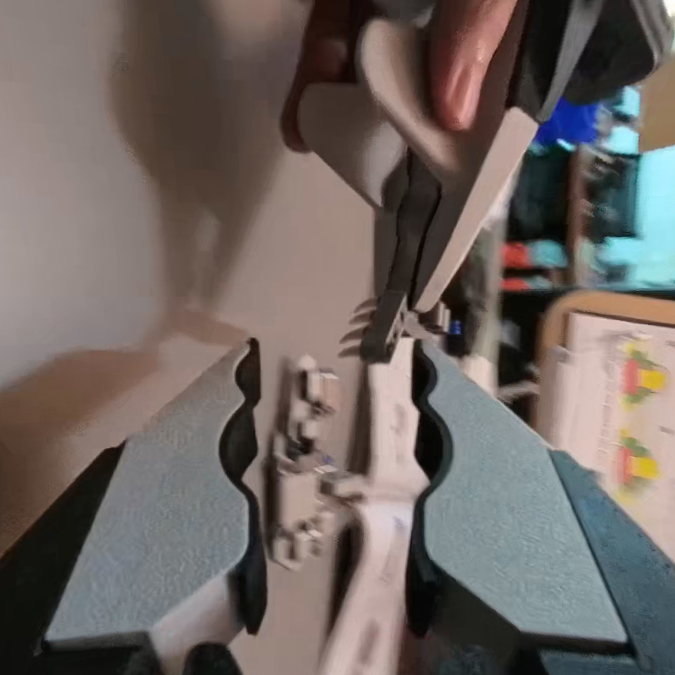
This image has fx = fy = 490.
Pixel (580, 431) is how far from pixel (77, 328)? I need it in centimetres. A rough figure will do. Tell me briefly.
Approximately 46 cm.
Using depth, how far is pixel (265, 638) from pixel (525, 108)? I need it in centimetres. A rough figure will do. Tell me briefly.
That's roughly 24 cm.
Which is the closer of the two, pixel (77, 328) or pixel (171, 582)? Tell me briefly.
Pretty sure it's pixel (171, 582).
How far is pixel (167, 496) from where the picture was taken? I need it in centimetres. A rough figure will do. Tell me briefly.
The camera is 8 cm from pixel (167, 496).
